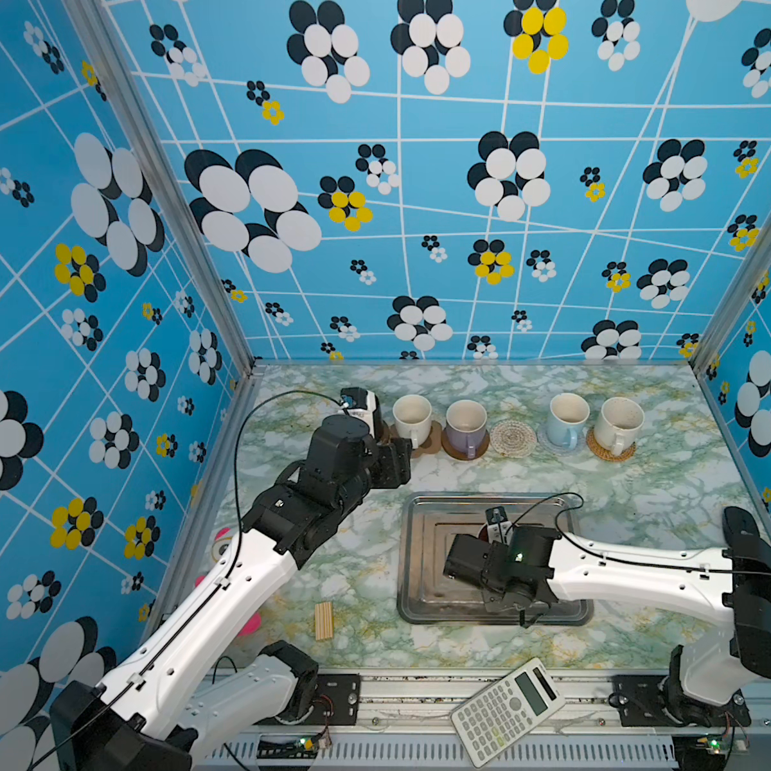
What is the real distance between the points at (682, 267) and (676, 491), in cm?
49.2
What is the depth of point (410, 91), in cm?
80.2
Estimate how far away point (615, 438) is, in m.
0.977
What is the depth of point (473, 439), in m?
0.980
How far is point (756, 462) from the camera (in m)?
1.058
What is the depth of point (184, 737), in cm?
45.3
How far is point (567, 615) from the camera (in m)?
0.837
